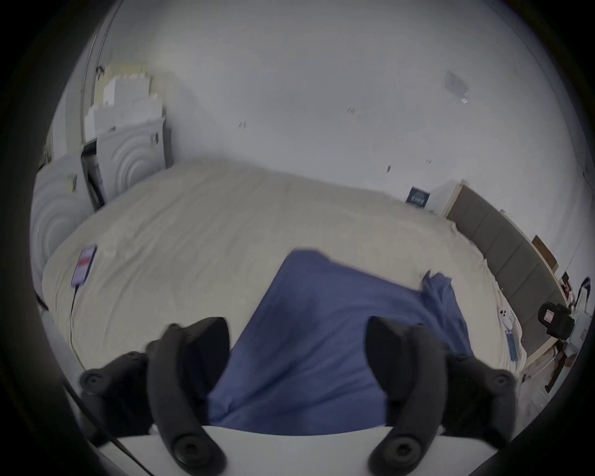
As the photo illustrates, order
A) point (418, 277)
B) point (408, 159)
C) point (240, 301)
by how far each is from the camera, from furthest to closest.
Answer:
point (408, 159)
point (418, 277)
point (240, 301)

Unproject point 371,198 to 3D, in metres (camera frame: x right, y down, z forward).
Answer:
(0.423, -0.232, 0.945)

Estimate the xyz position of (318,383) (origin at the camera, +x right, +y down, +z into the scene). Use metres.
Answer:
(0.036, 0.259, 0.243)

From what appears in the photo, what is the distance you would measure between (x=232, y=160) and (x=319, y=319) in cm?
112.9

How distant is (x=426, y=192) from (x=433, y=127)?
471mm

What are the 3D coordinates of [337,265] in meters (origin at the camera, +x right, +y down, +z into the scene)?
(0.110, 0.076, 0.481)

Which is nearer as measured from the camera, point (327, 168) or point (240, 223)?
point (240, 223)

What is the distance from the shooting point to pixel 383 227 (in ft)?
2.267

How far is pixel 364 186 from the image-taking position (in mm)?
1090

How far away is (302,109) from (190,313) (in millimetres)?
1092

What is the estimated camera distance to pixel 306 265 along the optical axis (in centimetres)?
46.0

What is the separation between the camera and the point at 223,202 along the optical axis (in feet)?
2.073

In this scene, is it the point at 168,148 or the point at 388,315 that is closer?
the point at 388,315

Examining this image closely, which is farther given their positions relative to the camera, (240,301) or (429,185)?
(429,185)

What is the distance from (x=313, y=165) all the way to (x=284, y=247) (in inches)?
29.58

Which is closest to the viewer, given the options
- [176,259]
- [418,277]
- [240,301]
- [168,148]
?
[240,301]

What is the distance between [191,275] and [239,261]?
12.6 centimetres

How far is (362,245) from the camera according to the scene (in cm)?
57.3

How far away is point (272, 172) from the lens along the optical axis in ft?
3.323

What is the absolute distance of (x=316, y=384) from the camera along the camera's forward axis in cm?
24.1

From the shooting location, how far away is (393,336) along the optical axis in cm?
7.2

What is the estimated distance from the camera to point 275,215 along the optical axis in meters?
0.620

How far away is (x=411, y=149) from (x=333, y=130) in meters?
0.523
